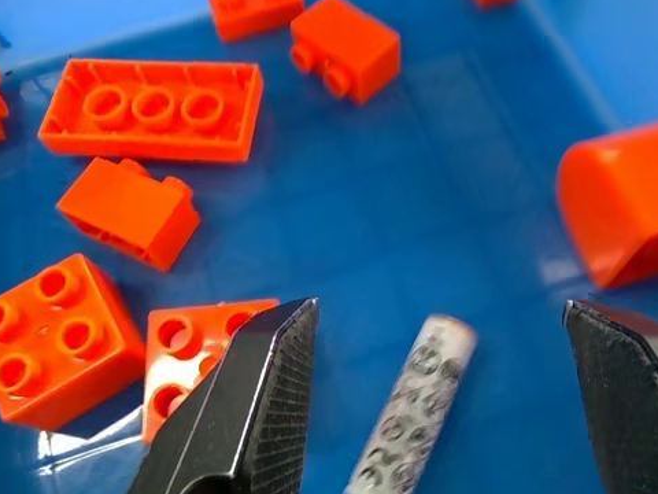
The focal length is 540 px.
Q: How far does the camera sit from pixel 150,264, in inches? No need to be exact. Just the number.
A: 6
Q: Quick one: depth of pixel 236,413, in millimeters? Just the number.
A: 67
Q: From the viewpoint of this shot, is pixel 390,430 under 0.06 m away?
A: Nope
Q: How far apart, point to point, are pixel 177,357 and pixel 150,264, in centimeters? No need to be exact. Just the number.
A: 4
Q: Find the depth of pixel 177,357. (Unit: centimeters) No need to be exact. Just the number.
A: 13
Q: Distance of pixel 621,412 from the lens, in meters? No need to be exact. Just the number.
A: 0.08
